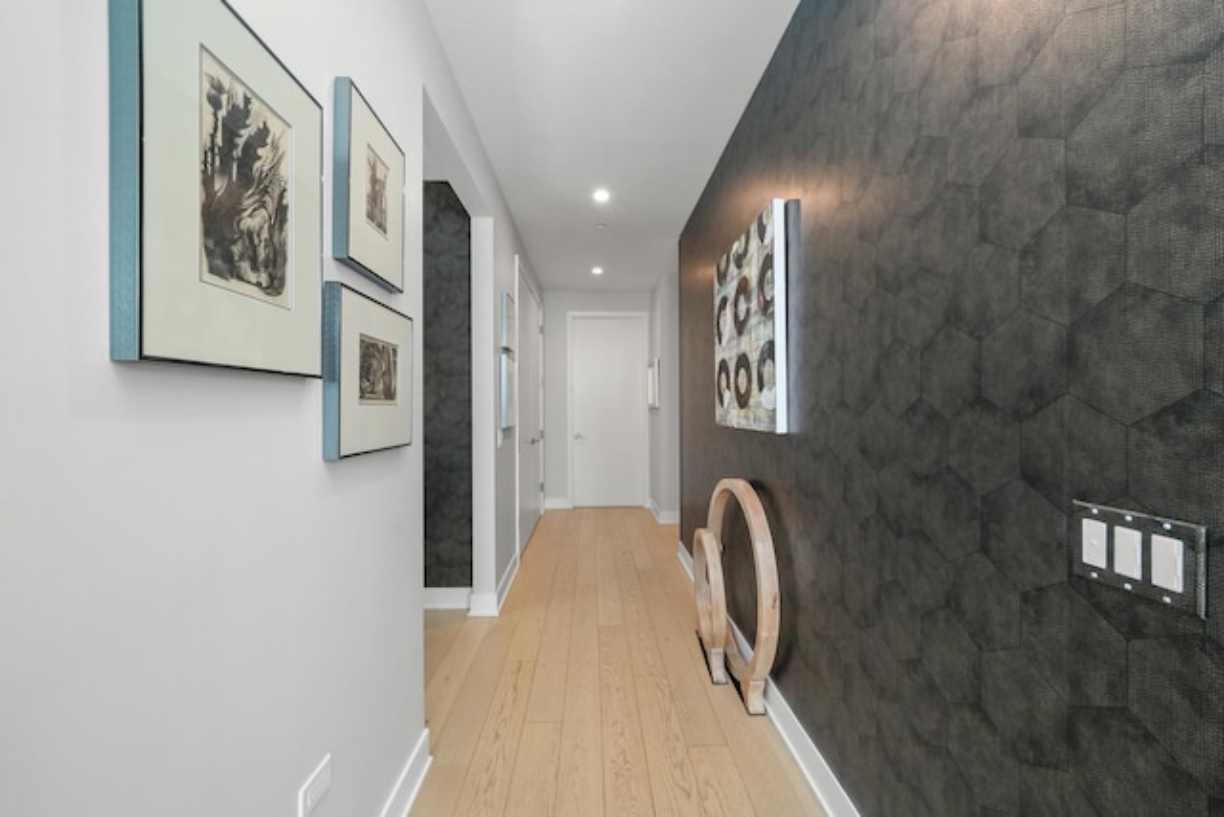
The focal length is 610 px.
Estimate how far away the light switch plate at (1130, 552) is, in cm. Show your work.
Opposite edges: (1069, 545), (1208, 574)
Actual size ≈ 18.1 cm
Apparent size = √((1208 - 1069)² + (574 - 545)²) = 142 px
Depth = focal length × actual size / apparent size = 610 × 18.1 / 142 = 77.8 cm
